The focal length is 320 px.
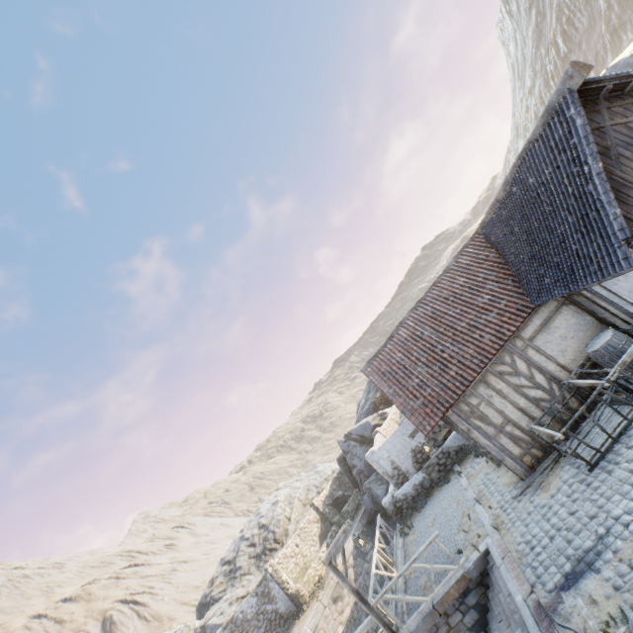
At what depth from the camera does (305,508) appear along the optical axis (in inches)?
1222

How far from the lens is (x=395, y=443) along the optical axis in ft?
54.6

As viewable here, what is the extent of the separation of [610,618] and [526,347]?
6.52 meters

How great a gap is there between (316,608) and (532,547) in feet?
50.7

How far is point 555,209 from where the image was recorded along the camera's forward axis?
7.72 metres

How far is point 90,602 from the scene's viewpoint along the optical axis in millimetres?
50062

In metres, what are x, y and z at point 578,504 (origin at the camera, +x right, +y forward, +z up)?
(6.01, 7.27, -4.33)

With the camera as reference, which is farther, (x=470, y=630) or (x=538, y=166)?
(x=470, y=630)

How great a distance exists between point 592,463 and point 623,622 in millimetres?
3488

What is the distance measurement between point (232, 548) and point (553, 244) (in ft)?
125

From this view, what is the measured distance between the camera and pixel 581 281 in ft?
24.1

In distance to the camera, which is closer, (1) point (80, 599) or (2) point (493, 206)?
(2) point (493, 206)

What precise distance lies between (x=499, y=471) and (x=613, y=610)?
21.0 ft

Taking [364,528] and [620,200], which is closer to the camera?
[620,200]

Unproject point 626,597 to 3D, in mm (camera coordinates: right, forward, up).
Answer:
(5013, 5117, -4549)

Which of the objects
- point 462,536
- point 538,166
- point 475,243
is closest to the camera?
point 538,166

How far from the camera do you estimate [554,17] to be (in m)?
72.6

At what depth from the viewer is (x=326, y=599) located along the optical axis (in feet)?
59.1

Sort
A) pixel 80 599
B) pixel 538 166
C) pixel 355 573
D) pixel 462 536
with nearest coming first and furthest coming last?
1. pixel 538 166
2. pixel 462 536
3. pixel 355 573
4. pixel 80 599

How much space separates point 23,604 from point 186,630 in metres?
59.2

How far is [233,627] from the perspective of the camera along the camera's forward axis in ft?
66.1

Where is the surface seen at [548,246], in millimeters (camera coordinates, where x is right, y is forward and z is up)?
(6189, 8445, 1861)

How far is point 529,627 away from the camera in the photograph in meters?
6.14
